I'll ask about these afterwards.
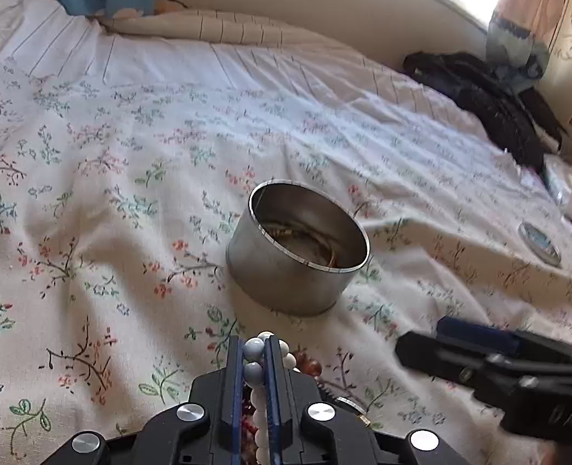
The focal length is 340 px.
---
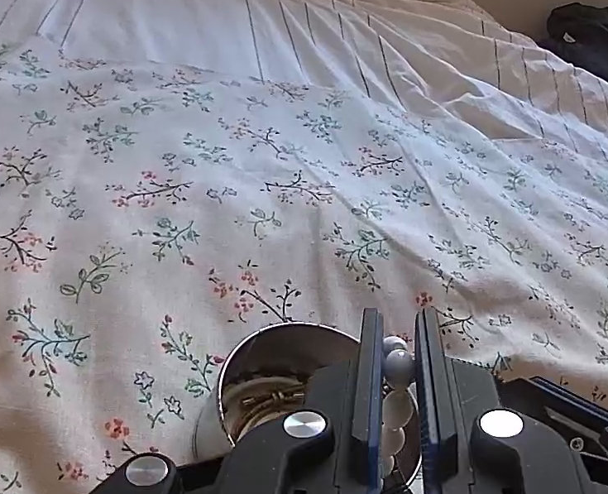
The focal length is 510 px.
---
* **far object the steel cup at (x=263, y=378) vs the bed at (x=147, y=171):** bed
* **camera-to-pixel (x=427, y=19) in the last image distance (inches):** 30
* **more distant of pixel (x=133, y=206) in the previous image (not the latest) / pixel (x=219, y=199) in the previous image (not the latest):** pixel (x=219, y=199) in the previous image (not the latest)
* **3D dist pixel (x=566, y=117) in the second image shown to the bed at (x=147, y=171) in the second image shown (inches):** 27
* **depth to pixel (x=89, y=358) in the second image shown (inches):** 9
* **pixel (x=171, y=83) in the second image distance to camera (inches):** 19
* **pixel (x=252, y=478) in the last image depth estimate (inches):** 3
